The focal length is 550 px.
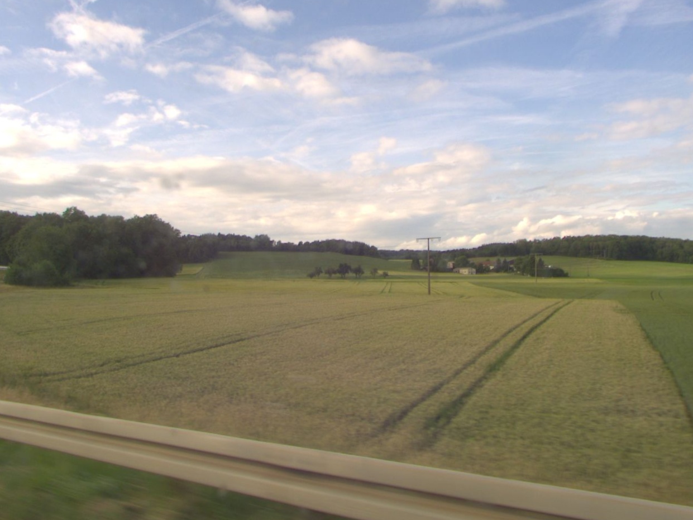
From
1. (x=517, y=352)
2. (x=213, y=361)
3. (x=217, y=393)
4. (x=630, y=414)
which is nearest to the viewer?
(x=630, y=414)

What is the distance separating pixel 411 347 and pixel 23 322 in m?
41.9

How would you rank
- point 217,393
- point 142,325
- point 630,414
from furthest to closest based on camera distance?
1. point 142,325
2. point 217,393
3. point 630,414

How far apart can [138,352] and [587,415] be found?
29017 millimetres

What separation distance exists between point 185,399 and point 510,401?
1576 cm

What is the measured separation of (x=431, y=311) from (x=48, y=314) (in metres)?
49.7

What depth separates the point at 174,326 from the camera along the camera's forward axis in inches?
2099

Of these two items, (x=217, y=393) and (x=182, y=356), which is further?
(x=182, y=356)

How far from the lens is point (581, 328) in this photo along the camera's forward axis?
54514mm

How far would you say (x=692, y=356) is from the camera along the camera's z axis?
38.3 m

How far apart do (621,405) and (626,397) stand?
1292 mm

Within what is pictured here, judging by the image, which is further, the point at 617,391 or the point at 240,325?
the point at 240,325

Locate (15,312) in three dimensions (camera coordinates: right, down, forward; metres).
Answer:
(-40.75, 6.14, 64.22)

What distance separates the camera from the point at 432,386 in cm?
2989

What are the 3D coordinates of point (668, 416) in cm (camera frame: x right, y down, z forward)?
(1416, 666, 2504)

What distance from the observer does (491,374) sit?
3347 centimetres

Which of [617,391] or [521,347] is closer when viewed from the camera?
[617,391]

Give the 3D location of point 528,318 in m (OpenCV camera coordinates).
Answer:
(21.74, 6.75, 67.62)

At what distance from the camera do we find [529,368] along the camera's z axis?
34.5 metres

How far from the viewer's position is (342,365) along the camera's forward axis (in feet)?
116

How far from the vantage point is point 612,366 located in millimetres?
35172

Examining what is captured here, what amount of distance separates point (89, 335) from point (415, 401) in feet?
110

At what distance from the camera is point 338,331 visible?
51078 millimetres
